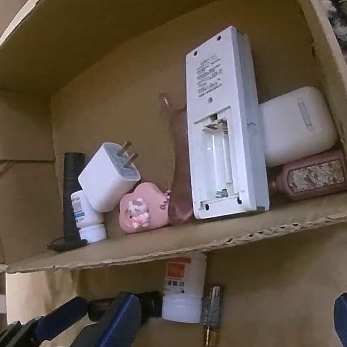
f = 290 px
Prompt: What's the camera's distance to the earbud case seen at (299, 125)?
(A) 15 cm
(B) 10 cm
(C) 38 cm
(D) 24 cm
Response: (A) 15 cm

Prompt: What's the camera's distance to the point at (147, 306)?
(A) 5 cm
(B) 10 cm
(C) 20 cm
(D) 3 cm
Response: (C) 20 cm

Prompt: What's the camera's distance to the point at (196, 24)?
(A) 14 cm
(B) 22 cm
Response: (B) 22 cm

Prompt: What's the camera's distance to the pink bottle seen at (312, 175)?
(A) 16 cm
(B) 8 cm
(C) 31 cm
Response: (A) 16 cm

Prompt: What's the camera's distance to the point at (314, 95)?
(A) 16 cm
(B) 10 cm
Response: (A) 16 cm

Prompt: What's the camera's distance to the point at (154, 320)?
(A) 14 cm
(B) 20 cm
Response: (B) 20 cm

